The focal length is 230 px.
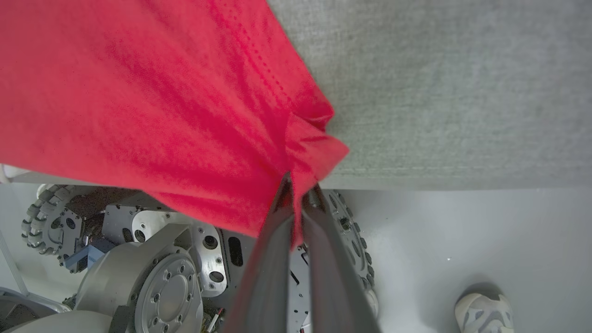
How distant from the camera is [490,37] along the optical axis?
2.90 inches

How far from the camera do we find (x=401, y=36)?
0.079m

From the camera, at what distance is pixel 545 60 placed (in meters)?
0.072

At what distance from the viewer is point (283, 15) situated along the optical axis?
0.273 feet

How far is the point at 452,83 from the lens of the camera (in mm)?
83

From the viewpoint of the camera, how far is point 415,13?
2.96 inches

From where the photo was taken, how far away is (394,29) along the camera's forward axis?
7.9 cm

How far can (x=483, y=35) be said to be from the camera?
74 mm
